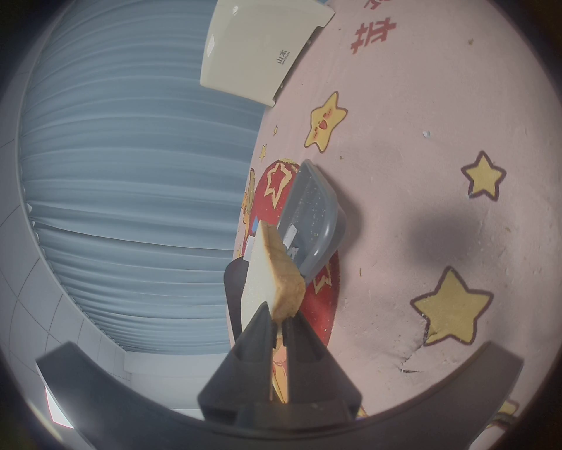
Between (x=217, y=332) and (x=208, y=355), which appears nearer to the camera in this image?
(x=217, y=332)

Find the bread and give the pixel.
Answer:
(276, 276)

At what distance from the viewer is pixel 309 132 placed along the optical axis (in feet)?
0.490

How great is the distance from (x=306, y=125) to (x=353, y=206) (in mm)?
120

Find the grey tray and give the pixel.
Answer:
(313, 216)

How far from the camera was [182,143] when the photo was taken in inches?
25.98

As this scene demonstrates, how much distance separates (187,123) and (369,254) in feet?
3.039

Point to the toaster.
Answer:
(257,47)

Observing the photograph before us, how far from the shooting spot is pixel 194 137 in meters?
0.668

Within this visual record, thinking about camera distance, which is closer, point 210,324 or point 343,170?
point 343,170

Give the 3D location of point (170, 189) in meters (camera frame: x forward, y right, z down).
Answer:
(0.764, -0.650, -0.208)

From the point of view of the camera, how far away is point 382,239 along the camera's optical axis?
0.248 ft

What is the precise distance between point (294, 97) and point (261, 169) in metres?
0.152

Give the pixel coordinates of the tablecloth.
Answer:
(469, 89)

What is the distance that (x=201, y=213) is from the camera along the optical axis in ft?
3.006

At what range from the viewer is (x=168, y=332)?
1.555 meters

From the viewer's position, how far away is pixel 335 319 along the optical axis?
99 millimetres

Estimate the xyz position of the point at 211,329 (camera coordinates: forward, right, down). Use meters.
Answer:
(1.798, -0.995, 1.503)

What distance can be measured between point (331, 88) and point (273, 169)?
0.145 meters

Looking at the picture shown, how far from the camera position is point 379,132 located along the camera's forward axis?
77 mm

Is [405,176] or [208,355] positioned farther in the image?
[208,355]
